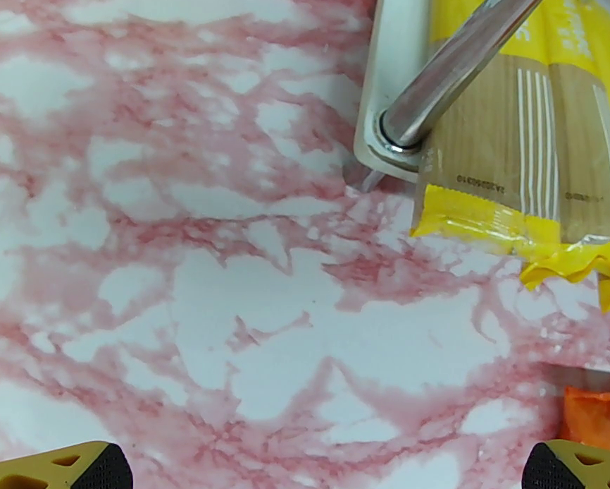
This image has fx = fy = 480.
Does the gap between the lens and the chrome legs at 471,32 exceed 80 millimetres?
yes
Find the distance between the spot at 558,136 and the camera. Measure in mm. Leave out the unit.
248
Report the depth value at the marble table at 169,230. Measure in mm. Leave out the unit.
273
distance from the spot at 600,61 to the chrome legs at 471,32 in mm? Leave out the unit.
219
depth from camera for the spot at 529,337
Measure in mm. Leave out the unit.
317
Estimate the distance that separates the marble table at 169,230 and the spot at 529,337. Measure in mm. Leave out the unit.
260
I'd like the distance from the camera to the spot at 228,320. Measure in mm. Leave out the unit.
268
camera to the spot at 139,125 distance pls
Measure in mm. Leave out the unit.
285
